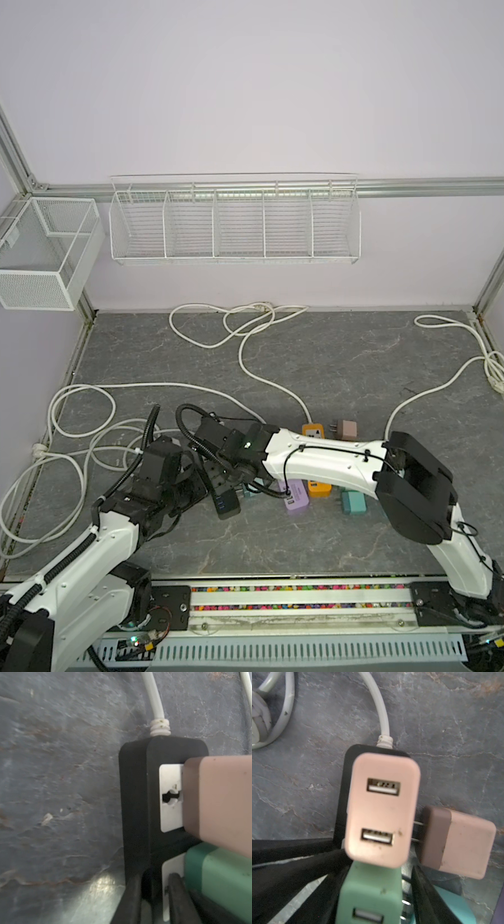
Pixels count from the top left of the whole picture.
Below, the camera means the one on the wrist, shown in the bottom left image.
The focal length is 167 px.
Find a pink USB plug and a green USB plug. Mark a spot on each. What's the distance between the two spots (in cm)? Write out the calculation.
Pink USB plug: pixel (240, 806), depth ≈ 6.7 cm
Green USB plug: pixel (238, 888), depth ≈ 7.4 cm
Offset across the image ≈ 3.5 cm
Depth offset = 7.4 - 6.7 = 0.7 cm
Straight-line distance = √(offset across the image² + depth offset²) = √(3.5² + 0.7²) = 3.6 cm
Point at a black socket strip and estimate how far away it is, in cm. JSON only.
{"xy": [136, 802], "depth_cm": 9.1}
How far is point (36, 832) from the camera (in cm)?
8.3
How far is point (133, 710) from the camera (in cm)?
10.8
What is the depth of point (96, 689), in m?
0.094
